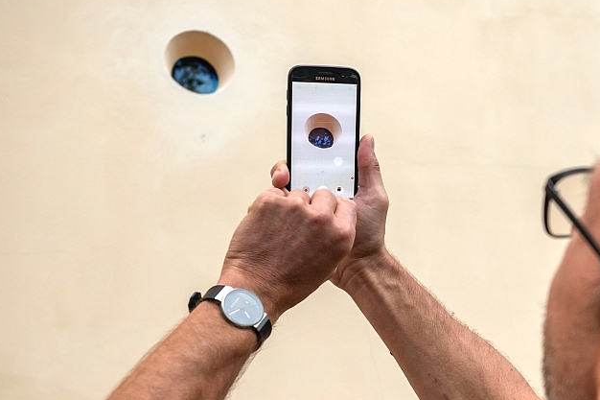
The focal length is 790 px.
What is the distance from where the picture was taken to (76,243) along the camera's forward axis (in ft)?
8.71

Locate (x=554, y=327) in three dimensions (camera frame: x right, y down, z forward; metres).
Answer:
(0.31, 0.16, 0.94)

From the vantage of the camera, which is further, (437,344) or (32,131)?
(32,131)

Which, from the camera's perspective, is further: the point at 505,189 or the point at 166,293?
the point at 505,189

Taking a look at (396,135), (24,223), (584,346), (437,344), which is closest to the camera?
(584,346)

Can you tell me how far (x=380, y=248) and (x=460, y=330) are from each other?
0.72 ft

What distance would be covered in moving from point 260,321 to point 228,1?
7.13 feet

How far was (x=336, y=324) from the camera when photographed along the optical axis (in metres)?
2.85

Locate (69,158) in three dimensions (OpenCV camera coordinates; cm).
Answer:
(-75, -13, 273)

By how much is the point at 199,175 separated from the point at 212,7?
0.65 m

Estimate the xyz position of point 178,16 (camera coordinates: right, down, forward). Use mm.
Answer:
(-429, -657, 3003)

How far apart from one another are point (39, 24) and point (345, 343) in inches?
59.4

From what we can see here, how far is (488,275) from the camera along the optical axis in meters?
3.10

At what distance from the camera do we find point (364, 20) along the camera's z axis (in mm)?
3253

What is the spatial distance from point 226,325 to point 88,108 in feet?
6.18

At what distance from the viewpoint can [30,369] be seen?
2.49 m

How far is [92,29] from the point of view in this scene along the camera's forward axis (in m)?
2.90

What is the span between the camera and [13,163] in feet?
8.77

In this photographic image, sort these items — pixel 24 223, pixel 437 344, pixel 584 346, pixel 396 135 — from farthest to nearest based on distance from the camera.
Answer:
pixel 396 135 > pixel 24 223 > pixel 437 344 > pixel 584 346

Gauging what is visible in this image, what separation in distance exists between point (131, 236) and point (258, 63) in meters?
0.81

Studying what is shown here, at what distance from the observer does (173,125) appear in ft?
9.48

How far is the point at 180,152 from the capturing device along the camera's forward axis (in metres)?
2.86
